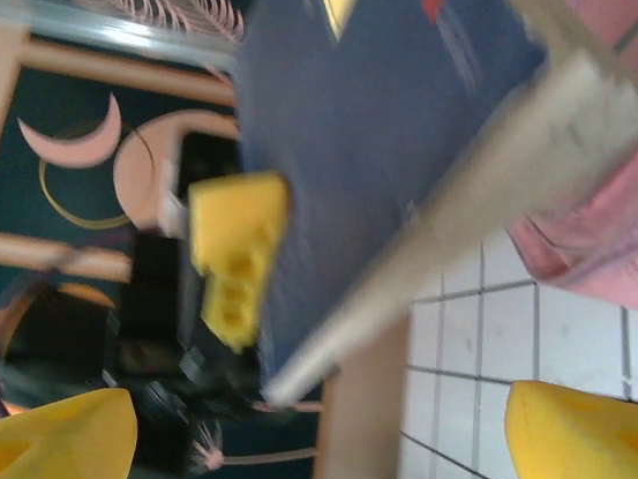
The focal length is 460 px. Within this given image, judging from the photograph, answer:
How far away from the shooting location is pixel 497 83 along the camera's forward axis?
0.066 metres

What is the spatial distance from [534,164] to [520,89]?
0.041 ft

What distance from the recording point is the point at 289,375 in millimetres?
131

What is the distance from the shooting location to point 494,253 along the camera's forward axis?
528 millimetres

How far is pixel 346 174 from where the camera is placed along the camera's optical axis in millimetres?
109

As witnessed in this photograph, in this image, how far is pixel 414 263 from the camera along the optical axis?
0.089 metres

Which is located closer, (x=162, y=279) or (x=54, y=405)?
(x=54, y=405)

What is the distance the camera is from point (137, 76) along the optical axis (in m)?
0.816

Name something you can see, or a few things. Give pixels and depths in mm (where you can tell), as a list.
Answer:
- book (376, 110): 98 mm
- bag (618, 225)

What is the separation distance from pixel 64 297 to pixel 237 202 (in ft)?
0.503

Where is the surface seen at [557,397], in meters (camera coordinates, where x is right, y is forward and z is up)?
(0.042, 0.080, -0.028)

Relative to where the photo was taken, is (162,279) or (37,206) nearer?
(162,279)

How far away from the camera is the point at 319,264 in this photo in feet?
0.390

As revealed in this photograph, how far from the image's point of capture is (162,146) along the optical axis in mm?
802

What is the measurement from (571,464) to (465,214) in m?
0.043

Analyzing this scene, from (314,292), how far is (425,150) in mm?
53

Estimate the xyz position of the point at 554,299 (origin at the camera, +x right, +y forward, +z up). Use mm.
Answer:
(214, 419, -55)

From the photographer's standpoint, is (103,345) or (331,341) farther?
(103,345)
